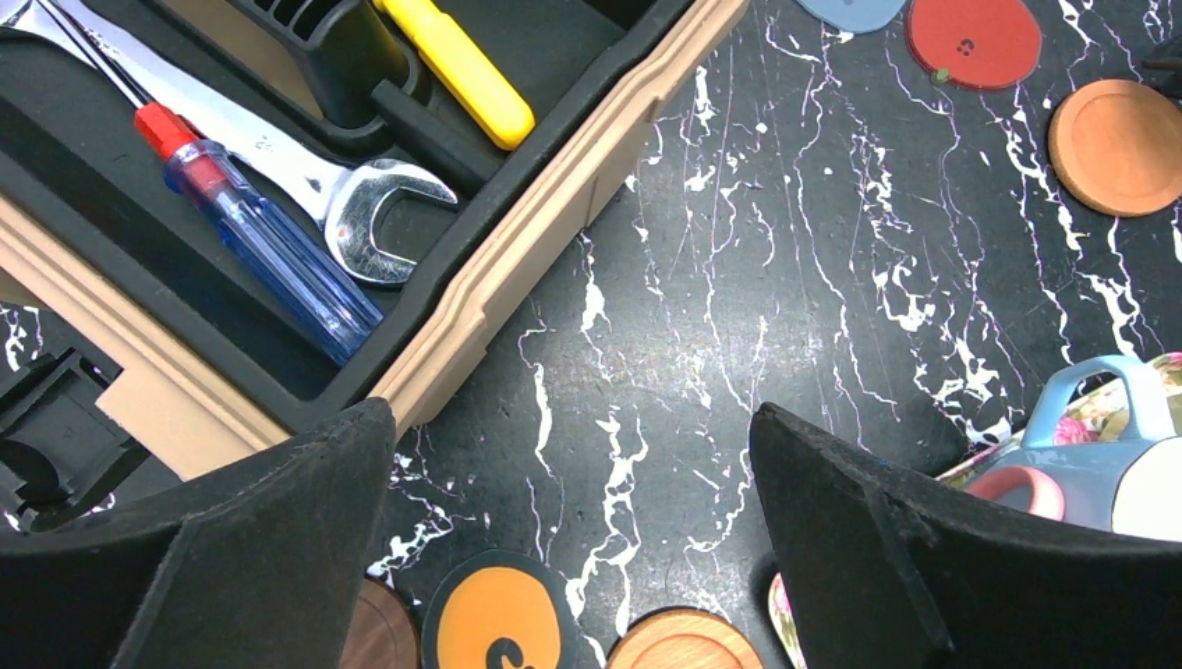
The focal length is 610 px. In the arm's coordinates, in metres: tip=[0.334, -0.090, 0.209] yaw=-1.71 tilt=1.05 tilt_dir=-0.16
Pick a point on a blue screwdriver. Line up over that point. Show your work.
Blue screwdriver: pixel (338, 317)
Spot straight below the gripper: (557, 432)
Error right in the picture ≈ -0.075 m
Error up in the picture ≈ 0.033 m
Picture right, in the arm's axes = (cos(yaw), sin(yaw)) = (cos(-1.71), sin(-1.71)) = (-0.139, -0.990)
Picture up, in the arm's axes = (-sin(yaw), cos(yaw)) = (0.990, -0.139)
Move = error right × picture right + error up × picture up = -0.075 × (-0.139, -0.990) + 0.033 × (0.990, -0.139) = (0.043, 0.070) m
Target = tip + move = (0.334, -0.090) + (0.043, 0.070) = (0.377, -0.020) m
Length of the move = √(0.043² + 0.070²) = 0.082 m
Lined up before the move (within 0.02 m)? 0.082 ≥ 0.02, so no
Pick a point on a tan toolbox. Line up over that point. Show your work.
Tan toolbox: pixel (174, 403)
Spot straight below the gripper: (557, 432)
Error right in the picture ≈ -0.108 m
Error up in the picture ≈ 0.002 m
Picture right, in the arm's axes = (cos(yaw), sin(yaw)) = (cos(-1.71), sin(-1.71)) = (-0.139, -0.990)
Picture up, in the arm's axes = (-sin(yaw), cos(yaw)) = (0.990, -0.139)
Move = error right × picture right + error up × picture up = -0.108 × (-0.139, -0.990) + 0.002 × (0.990, -0.139) = (0.017, 0.107) m
Target = tip + move = (0.334, -0.090) + (0.017, 0.107) = (0.351, 0.017) m
Length of the move = √(0.017² + 0.107²) = 0.108 m
Lined up before the move (within 0.02 m)? 0.108 ≥ 0.02, so no
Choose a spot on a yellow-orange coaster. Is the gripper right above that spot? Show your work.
Yellow-orange coaster: pixel (498, 626)
Spot straight below the gripper: (557, 432)
Error right in the picture ≈ -0.031 m
Error up in the picture ≈ -0.103 m
Picture right, in the arm's axes = (cos(yaw), sin(yaw)) = (cos(-1.71), sin(-1.71)) = (-0.139, -0.990)
Picture up, in the arm's axes = (-sin(yaw), cos(yaw)) = (0.990, -0.139)
Move = error right × picture right + error up × picture up = -0.031 × (-0.139, -0.990) + (-0.103) × (0.990, -0.139) = (-0.098, 0.045) m
Target = tip + move = (0.334, -0.090) + (-0.098, 0.045) = (0.236, -0.045) m
Length of the move = √((-0.098)² + 0.045²) = 0.108 m
Lined up (within 0.02 m)? 0.108 ≥ 0.02, so no
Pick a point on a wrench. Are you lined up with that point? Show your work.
Wrench: pixel (342, 194)
Spot straight below the gripper: (557, 432)
Error right in the picture ≈ -0.081 m
Error up in the picture ≈ 0.081 m
Picture right, in the arm's axes = (cos(yaw), sin(yaw)) = (cos(-1.71), sin(-1.71)) = (-0.139, -0.990)
Picture up, in the arm's axes = (-sin(yaw), cos(yaw)) = (0.990, -0.139)
Move = error right × picture right + error up × picture up = -0.081 × (-0.139, -0.990) + 0.081 × (0.990, -0.139) = (0.091, 0.069) m
Target = tip + move = (0.334, -0.090) + (0.091, 0.069) = (0.425, -0.021) m
Length of the move = √(0.091² + 0.069²) = 0.114 m
Lined up (within 0.02 m)? 0.114 ≥ 0.02, so no
